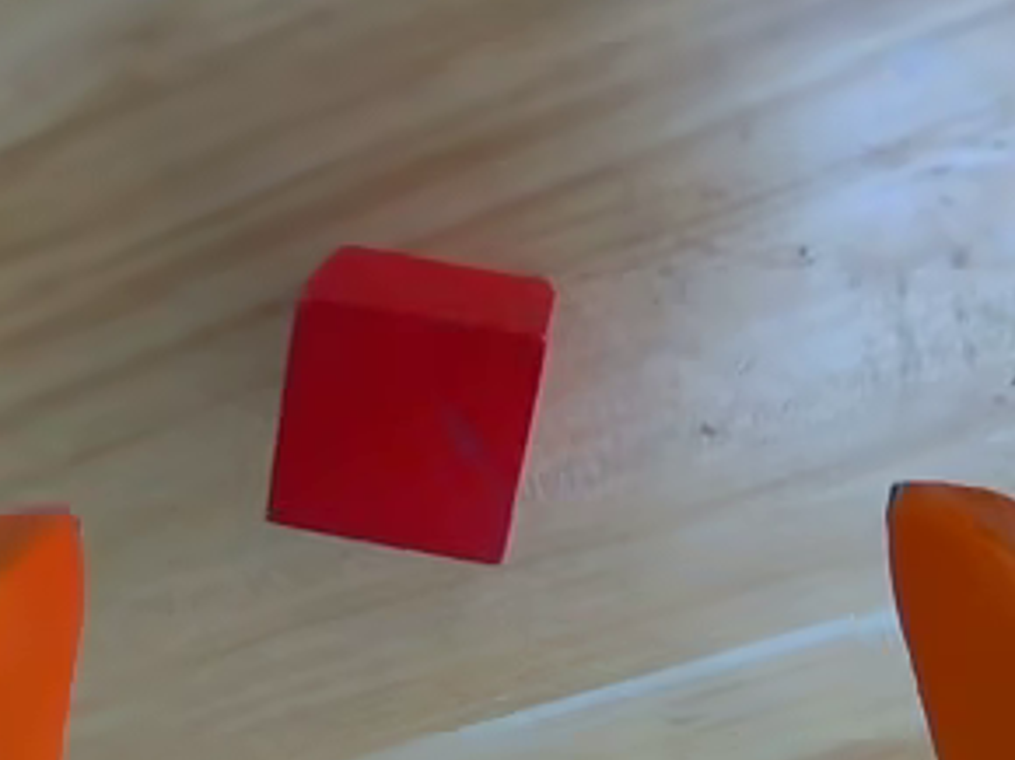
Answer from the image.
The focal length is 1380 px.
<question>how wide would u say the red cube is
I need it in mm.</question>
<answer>38</answer>
